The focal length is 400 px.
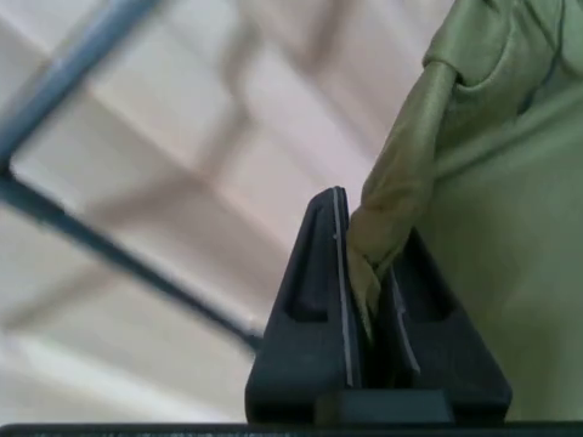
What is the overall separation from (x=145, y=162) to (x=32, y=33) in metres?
0.155

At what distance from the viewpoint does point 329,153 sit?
472 mm

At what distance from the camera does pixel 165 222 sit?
0.476 m

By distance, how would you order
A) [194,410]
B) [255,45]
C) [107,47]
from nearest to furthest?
1. [107,47]
2. [255,45]
3. [194,410]

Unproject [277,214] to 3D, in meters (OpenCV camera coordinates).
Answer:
(-0.019, -0.007, 0.557)

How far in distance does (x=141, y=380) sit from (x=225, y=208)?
26.1 centimetres

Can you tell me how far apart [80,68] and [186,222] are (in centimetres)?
23.5

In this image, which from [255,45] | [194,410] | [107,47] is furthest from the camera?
[194,410]

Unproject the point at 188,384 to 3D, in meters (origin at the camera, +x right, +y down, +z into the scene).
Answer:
(-0.149, 0.240, 0.581)

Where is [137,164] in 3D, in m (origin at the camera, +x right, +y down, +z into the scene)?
(-0.173, -0.062, 0.458)

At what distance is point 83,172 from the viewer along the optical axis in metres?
0.420

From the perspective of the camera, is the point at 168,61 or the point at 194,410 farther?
the point at 194,410

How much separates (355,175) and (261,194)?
0.130m

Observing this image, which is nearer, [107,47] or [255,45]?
[107,47]

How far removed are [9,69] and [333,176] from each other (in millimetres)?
337

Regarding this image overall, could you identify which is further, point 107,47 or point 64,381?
point 64,381

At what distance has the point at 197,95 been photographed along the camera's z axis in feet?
1.474

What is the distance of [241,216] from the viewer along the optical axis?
0.546 metres

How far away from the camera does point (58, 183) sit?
40.5cm

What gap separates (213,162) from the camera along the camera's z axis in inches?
19.68

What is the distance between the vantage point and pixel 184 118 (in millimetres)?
463

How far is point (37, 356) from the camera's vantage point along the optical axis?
48.6 centimetres

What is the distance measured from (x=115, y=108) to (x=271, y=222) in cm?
23.8
